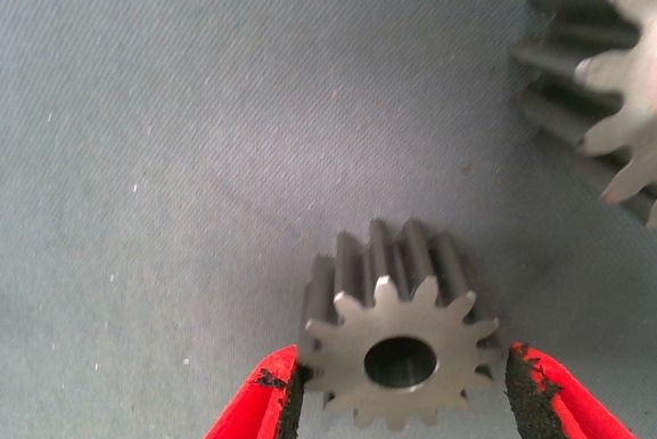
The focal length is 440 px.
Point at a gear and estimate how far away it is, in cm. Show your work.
Location: (395, 348)
Edges: (400, 234), (400, 429)
Size in the image = 429 - 234 = 195 px
Real size: about 4.2 cm
Depth = focal length * real size / size in the image = 440 * 4.2 / 195 = 9.5 cm
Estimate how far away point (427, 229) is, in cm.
10.1
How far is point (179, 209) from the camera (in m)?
0.097
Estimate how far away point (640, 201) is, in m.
0.070
